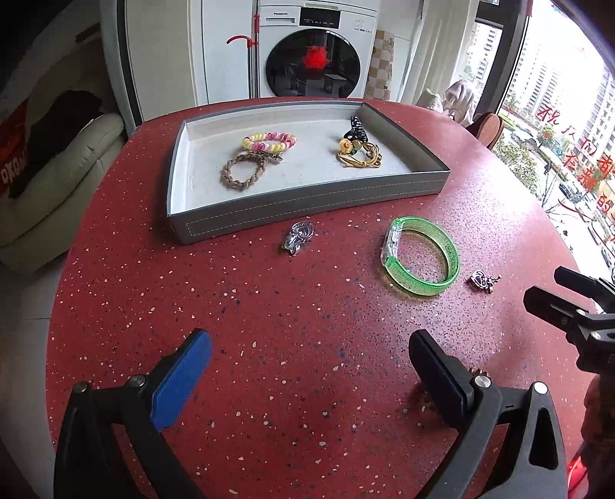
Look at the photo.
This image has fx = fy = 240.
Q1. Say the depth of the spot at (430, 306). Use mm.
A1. Depth: 171 millimeters.

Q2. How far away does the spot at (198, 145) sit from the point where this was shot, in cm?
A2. 27.7 centimeters from the camera.

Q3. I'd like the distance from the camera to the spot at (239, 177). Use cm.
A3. Somewhere near 23.3 centimeters.

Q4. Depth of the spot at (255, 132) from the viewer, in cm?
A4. About 29.8 centimeters from the camera.

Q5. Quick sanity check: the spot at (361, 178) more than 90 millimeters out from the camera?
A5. Yes.

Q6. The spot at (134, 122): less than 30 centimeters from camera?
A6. No.

